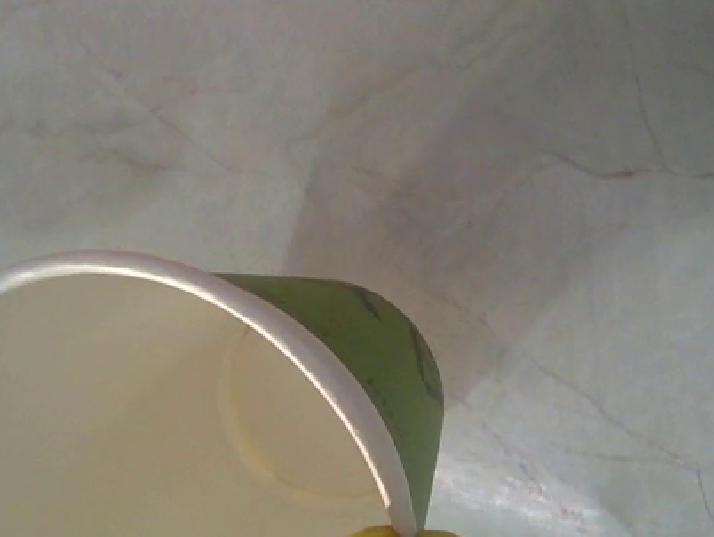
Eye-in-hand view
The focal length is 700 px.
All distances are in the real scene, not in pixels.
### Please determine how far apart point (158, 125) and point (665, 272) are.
approximately 15.4 cm

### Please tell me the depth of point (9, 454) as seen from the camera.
approximately 12.8 cm

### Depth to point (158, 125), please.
approximately 21.5 cm

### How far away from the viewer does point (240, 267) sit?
approximately 21.6 cm

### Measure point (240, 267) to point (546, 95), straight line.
approximately 10.2 cm

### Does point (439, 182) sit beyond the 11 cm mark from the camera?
yep

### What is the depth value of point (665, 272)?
approximately 19.0 cm

